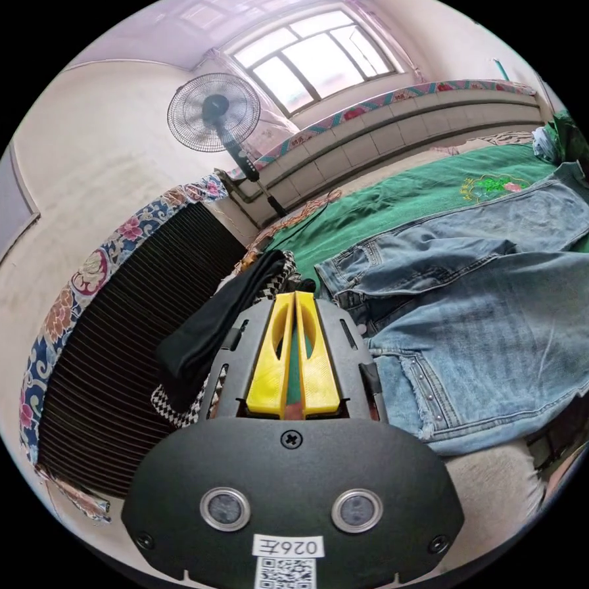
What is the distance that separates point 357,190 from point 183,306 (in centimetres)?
117.8

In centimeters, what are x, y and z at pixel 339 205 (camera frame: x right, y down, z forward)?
(24.0, -47.8, 91.5)

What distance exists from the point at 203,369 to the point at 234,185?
197.5 centimetres

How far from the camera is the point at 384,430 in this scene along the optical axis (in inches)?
1.83

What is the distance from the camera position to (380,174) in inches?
37.57

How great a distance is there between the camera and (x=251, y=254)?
3.638 feet

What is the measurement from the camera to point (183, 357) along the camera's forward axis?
0.40 meters

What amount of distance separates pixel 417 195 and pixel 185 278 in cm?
124.5

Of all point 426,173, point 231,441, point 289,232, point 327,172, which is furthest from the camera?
point 327,172

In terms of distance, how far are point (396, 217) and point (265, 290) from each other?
1.869ft

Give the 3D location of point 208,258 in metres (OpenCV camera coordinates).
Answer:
(-0.570, -0.244, 1.147)

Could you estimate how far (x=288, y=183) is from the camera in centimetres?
174.6

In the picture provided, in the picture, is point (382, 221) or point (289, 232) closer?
point (382, 221)

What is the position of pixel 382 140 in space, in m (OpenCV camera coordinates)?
(0.837, -1.486, 1.293)

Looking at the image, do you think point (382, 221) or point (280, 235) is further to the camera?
point (280, 235)

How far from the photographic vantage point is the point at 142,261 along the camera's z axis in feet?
2.40

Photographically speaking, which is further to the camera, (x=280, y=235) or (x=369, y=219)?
(x=280, y=235)

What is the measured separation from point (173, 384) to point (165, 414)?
0.323 ft

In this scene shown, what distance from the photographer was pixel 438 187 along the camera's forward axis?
58.0 centimetres

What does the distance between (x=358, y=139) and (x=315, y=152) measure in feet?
1.43

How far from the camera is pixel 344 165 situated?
5.096 feet

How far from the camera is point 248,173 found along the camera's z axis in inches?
50.88

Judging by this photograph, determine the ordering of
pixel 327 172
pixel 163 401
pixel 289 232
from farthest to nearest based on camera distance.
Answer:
pixel 327 172, pixel 289 232, pixel 163 401
